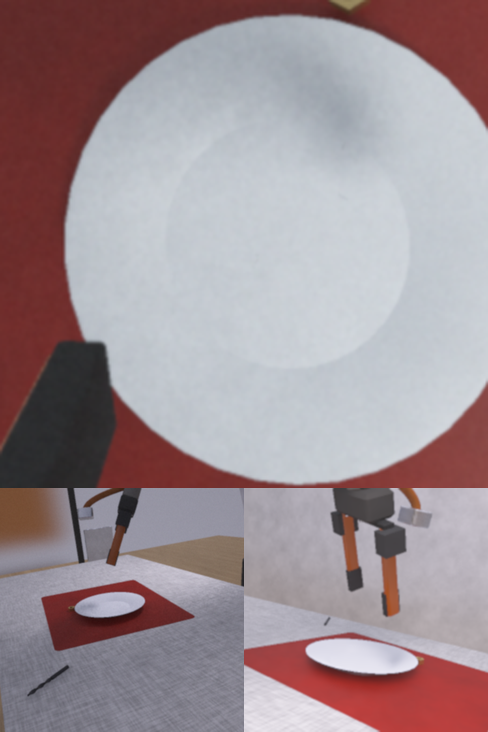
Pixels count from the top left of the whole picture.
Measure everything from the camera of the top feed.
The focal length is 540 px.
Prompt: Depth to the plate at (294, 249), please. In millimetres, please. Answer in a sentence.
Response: The plate at (294, 249) has a depth from the camera of 221 mm.

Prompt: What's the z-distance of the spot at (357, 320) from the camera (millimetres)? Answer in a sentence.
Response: The distance between the lens and the spot at (357, 320) is 218 mm.

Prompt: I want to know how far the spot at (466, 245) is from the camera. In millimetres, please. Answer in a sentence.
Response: The spot at (466, 245) sits 195 mm from the camera.

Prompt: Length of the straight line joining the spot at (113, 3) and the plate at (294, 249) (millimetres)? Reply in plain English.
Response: Straight-line distance, the spot at (113, 3) to the plate at (294, 249): 134 mm.

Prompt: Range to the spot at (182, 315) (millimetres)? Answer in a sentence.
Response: The photo places the spot at (182, 315) at a depth of 236 mm.

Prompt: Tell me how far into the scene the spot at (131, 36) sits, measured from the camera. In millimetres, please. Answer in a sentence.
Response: The spot at (131, 36) lies at roughly 230 mm from the camera.

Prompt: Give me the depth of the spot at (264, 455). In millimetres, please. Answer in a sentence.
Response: Along the camera's viewing axis, the spot at (264, 455) is 224 mm out.

